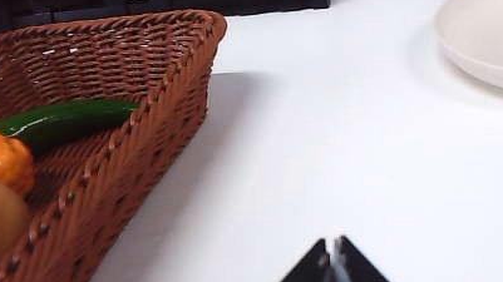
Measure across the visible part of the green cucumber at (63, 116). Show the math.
Actual size ≈ 2.6 cm
Endpoints: (58, 103), (72, 141)
Apparent size = sqrt((72 - 58)^2 + (141 - 103)^2) = 40 px
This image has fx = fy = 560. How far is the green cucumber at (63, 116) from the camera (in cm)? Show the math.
Depth = focal length * actual size / apparent size = 560 * 2.6 / 40 = 36.4 cm
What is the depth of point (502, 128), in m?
0.35
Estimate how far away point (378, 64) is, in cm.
45.5
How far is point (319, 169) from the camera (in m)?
0.35
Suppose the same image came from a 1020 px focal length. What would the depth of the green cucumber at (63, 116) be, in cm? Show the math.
Depth = focal length * actual size / apparent size = 1020 * 2.6 / 40 = 66.3 cm
